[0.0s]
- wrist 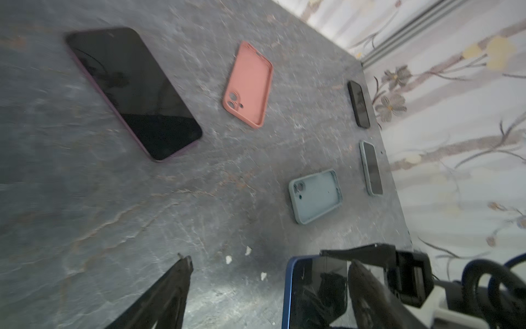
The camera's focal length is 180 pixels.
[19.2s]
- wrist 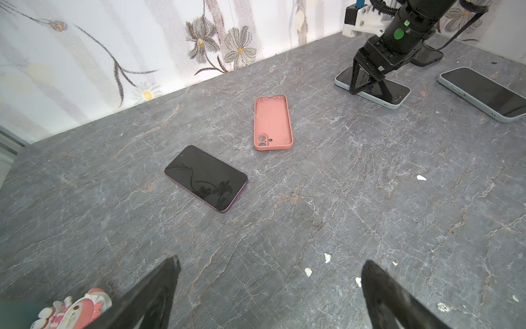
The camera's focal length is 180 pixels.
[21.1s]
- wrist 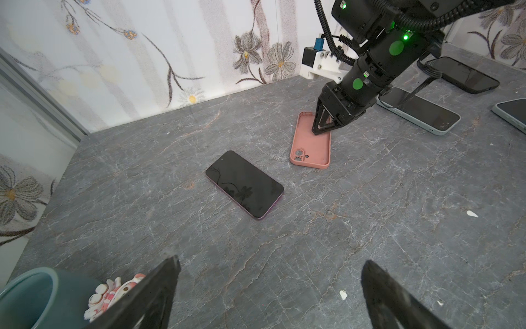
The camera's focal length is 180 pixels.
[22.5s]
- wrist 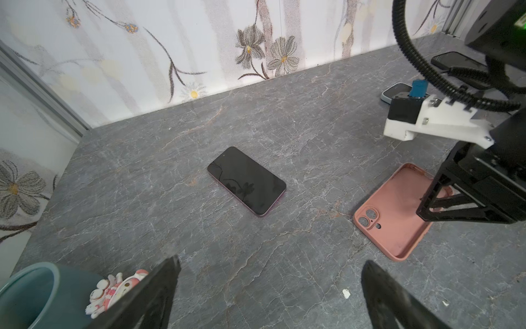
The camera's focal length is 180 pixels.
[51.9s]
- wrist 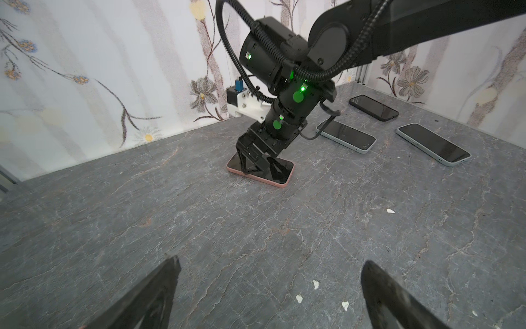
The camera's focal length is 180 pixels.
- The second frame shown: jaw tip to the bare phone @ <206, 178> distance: 10 inches.
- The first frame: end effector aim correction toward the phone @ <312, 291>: Right: 2 inches, down: 4 inches.
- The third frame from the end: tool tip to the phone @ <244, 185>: 9 inches.
